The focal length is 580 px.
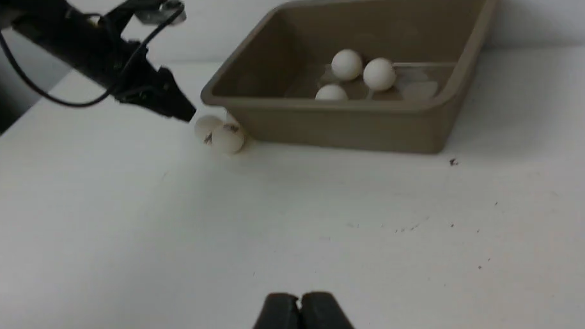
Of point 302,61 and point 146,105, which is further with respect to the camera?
point 302,61

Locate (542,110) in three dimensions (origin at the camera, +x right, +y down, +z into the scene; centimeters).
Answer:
(26.1, -5.6, 61.7)

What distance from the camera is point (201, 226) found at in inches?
25.42

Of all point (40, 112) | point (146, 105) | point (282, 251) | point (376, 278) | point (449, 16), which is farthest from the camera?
point (40, 112)

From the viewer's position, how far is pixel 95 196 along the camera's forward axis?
0.76m

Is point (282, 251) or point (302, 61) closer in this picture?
point (282, 251)

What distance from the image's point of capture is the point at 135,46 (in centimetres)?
61.7

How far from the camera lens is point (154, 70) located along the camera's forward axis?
2.090ft

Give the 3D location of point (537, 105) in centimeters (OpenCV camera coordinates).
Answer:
(25.9, -6.3, 62.6)

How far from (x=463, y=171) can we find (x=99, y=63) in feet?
1.26

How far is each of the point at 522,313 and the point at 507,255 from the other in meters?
0.06

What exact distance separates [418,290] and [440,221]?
0.261 ft

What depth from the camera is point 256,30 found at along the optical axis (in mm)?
755

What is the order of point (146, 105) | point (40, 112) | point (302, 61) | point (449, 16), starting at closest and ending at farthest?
1. point (146, 105)
2. point (449, 16)
3. point (302, 61)
4. point (40, 112)

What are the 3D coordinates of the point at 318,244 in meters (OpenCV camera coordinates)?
(0.025, 0.080, 0.572)

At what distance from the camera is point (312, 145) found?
69.1cm

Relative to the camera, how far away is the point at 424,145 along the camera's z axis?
609 millimetres

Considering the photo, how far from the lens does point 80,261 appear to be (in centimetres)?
66.5

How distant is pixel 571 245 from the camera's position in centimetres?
48.5

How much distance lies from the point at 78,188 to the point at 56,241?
0.10 m

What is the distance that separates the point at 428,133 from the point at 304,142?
158mm

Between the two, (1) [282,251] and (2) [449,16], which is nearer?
(1) [282,251]

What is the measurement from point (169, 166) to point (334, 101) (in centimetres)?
26.7
